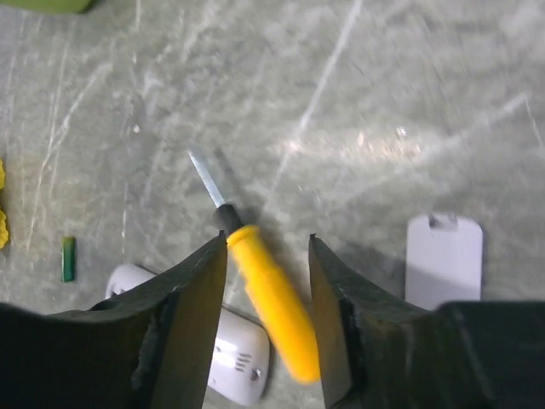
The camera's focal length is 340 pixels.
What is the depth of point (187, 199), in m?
0.227
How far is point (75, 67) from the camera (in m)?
0.317
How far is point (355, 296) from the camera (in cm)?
8.2
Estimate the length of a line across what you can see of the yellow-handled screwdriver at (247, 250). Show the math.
Real span ≈ 15.3 cm
Edge pixels: (195, 152), (318, 381)
Span in the image = √((318 − 195)² + (381 − 152)²) = 260 px
